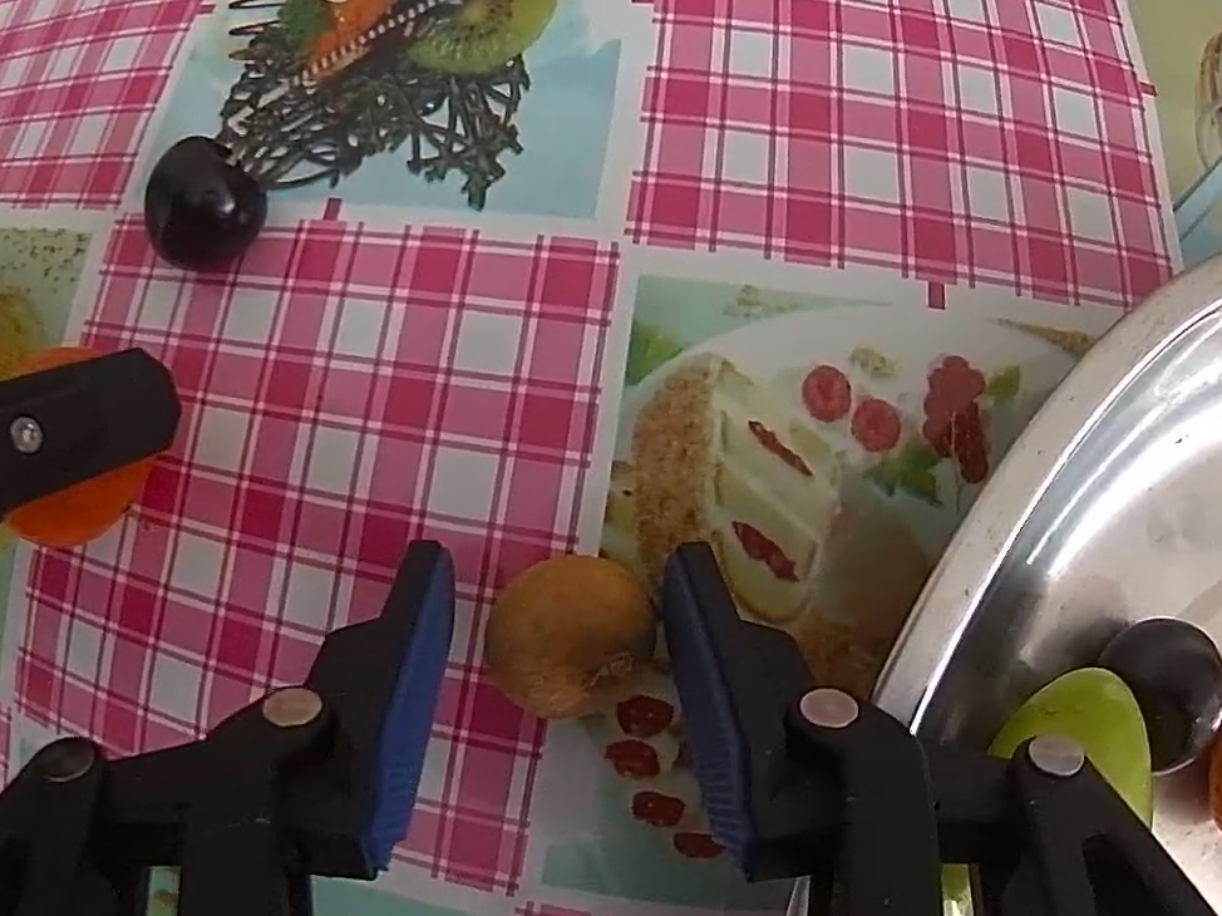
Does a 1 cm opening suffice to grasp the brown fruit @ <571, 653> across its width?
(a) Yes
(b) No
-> b
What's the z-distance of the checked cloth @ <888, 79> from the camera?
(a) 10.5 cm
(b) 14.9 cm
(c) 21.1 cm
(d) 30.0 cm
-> b
